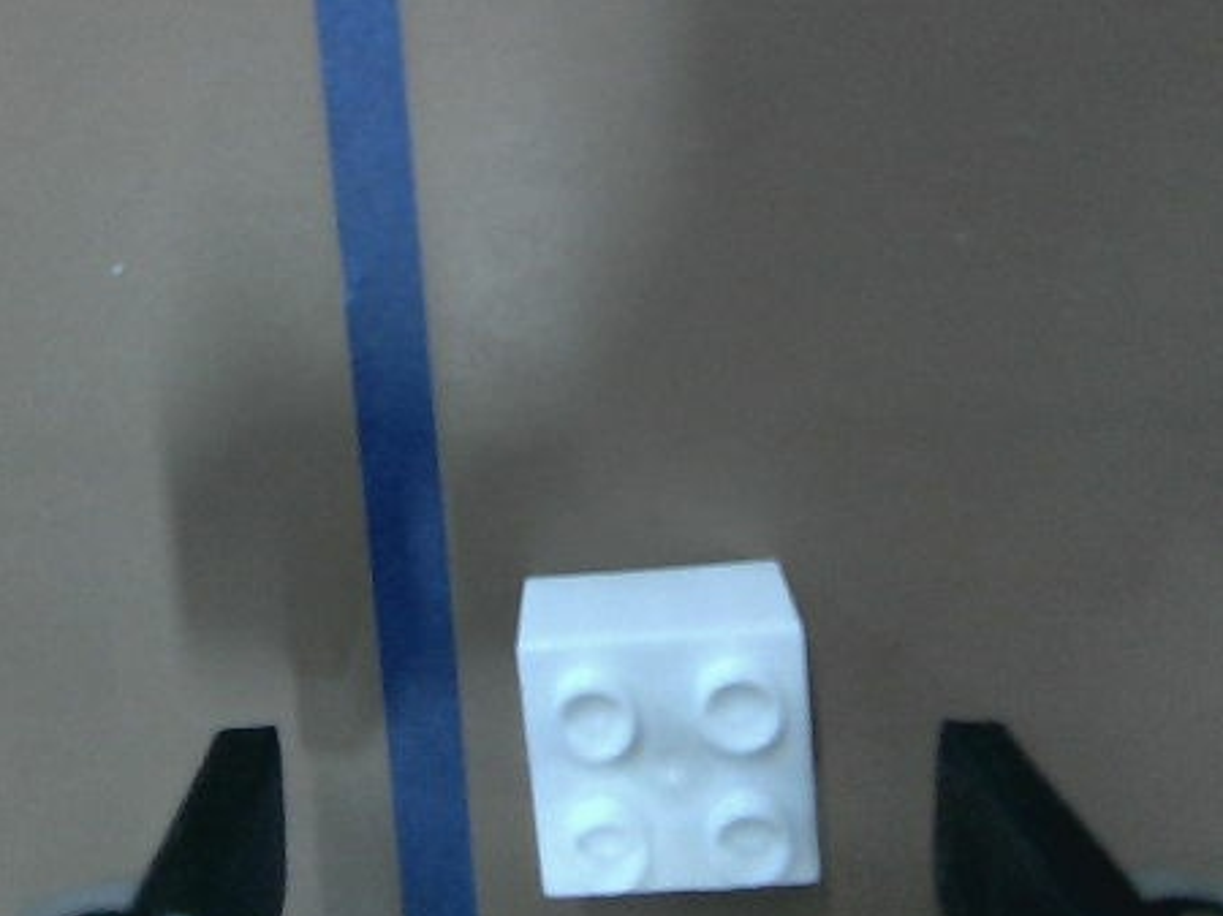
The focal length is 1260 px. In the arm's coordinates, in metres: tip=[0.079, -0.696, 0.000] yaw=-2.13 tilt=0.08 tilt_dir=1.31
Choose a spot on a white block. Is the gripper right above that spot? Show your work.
White block: pixel (661, 678)
Going straight down, the gripper lands at: (618, 756)
Gap right in the image ≈ 0.006 m
Gap up in the image ≈ 0.018 m
Image right, in the arm's axes = (cos(yaw), sin(yaw)) = (cos(-2.13), sin(-2.13)) = (-0.531, -0.848)
Image up, in the arm's axes = (-sin(yaw), cos(yaw)) = (0.848, -0.531)
Move = gap right * image right + gap up * image up = 0.006 * (-0.531, -0.848) + 0.018 * (0.848, -0.531) = (0.012, -0.015) m
New position = tip + move = (0.079, -0.696) + (0.012, -0.015) = (0.091, -0.711) m
Distance to move = sqrt(0.012^2 + (-0.015)^2) = 0.019 m
Lined up (within 0.02 m)? 0.019 < 0.02, so yes
